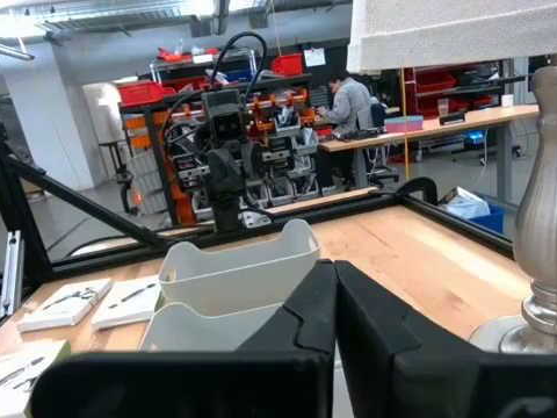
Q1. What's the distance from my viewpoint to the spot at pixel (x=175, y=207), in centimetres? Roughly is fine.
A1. The depth is 259 cm.

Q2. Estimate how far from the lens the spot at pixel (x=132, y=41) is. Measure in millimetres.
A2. I'd say 4758 mm.

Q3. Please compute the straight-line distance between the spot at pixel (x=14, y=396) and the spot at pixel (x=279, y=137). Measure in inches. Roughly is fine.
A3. That's roughly 79 in.

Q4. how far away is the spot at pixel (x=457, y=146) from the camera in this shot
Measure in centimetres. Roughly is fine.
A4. Somewhere near 420 cm.

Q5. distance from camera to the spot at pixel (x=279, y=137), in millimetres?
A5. It's roughly 2256 mm from the lens.

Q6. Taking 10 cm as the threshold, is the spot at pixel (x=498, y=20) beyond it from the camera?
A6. Yes.

